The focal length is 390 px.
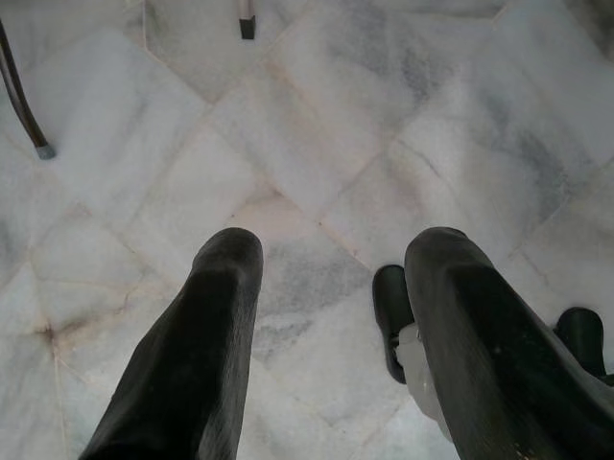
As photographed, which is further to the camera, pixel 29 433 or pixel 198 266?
pixel 29 433

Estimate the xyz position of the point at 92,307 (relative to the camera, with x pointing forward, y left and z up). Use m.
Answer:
(0.681, 0.387, -0.138)

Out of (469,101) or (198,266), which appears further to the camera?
(469,101)

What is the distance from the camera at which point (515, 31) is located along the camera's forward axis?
2.097 ft

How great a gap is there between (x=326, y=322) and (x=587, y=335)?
0.416m

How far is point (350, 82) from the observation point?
2.151 ft

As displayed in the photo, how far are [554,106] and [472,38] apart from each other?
0.582ft

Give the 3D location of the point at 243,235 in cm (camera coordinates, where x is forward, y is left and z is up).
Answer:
(11.0, 1.9, -0.1)

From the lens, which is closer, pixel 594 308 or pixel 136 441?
pixel 136 441

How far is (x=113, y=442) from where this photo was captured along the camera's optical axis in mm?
77

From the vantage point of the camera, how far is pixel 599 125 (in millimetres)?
628

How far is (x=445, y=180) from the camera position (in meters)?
0.642

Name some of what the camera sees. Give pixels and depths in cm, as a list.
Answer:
- marble floor (327,125): 65.7 cm

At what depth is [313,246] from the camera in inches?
25.75

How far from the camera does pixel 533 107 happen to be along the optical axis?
63.5 centimetres

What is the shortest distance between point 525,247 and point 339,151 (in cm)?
34.7

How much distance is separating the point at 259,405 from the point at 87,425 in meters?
0.313

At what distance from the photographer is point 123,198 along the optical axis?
681 millimetres
